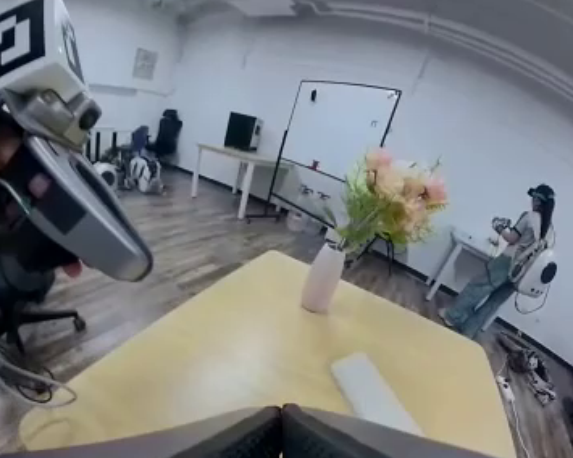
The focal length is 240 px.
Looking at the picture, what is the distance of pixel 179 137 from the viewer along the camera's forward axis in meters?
4.562

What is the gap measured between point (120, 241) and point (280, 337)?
294 millimetres

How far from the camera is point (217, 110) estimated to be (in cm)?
405.9

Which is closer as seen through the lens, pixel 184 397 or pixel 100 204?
pixel 100 204

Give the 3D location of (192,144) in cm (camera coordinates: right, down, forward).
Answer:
(-169.2, -160.6, 441.5)

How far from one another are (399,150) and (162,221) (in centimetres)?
284.2

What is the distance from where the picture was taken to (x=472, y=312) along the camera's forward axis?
6.188ft

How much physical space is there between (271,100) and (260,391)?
394.0 cm

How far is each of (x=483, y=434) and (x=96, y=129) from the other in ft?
15.558

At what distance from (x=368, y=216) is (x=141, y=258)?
312mm

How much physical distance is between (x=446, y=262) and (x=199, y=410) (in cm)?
305.5

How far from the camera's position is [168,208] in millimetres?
2856

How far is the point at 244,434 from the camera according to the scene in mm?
68

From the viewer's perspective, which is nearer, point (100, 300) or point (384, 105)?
point (100, 300)

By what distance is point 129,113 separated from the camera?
3.939 metres

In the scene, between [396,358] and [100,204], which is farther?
[396,358]

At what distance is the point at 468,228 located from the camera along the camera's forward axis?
2601mm

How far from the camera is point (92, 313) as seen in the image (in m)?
1.126

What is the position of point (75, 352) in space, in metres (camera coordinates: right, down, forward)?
(-1.048, 0.546, 0.870)

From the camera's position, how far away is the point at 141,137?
402.1cm

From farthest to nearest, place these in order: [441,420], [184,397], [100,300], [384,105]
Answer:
[384,105], [100,300], [441,420], [184,397]

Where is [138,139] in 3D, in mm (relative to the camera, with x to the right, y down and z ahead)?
(-2573, -1681, 3996)

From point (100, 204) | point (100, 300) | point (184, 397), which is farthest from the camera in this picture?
point (100, 300)
